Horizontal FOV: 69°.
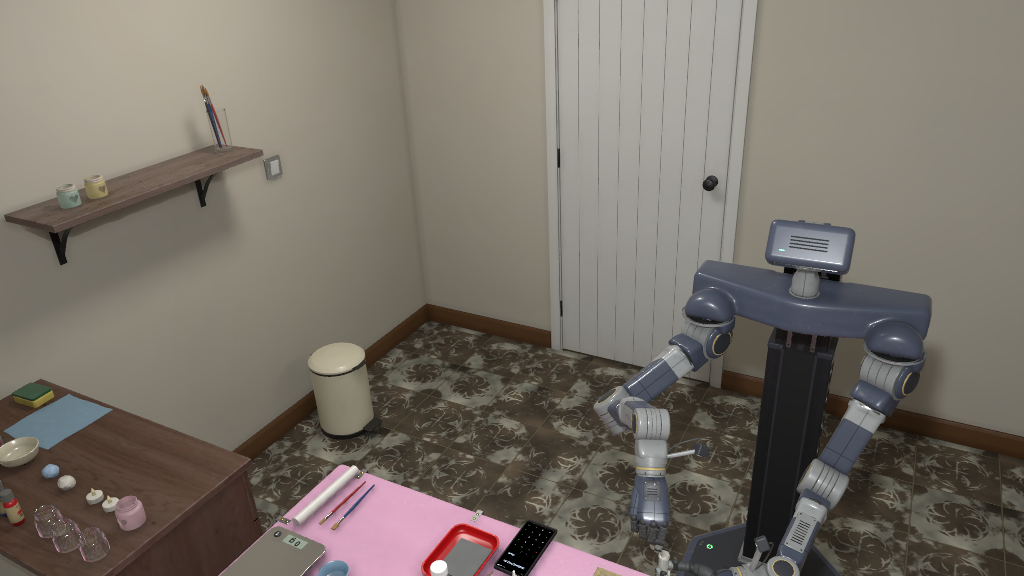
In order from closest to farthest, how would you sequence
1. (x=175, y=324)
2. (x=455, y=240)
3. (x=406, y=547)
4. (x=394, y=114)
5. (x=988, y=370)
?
(x=406, y=547) → (x=175, y=324) → (x=988, y=370) → (x=394, y=114) → (x=455, y=240)

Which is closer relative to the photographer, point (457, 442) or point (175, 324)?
point (175, 324)

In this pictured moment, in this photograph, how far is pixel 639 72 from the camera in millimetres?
3167

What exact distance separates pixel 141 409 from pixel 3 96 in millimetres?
1161

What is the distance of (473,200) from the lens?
3.855 m

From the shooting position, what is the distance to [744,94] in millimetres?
2985

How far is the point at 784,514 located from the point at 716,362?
4.631ft

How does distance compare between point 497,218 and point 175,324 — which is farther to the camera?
point 497,218

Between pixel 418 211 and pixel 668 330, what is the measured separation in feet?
4.834

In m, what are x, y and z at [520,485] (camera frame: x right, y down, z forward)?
(0.035, 0.804, 3.052)

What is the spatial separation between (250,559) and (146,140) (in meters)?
1.549

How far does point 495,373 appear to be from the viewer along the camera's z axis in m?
3.806

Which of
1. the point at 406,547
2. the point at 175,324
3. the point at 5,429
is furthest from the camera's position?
the point at 175,324

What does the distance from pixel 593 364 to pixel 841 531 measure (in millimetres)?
1436

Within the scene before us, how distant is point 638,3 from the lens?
3.050 metres

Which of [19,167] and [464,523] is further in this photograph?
[19,167]

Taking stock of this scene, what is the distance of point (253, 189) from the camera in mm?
3024

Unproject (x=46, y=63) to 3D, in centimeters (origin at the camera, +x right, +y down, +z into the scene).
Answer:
(-138.6, -66.8, 223.2)

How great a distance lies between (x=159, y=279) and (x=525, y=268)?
1.781 m

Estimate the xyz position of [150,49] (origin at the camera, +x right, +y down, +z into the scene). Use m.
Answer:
(-1.215, -0.802, 2.519)

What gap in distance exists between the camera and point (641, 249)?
3.511 metres

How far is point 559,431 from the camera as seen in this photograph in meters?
3.358

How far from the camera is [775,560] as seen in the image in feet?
5.035
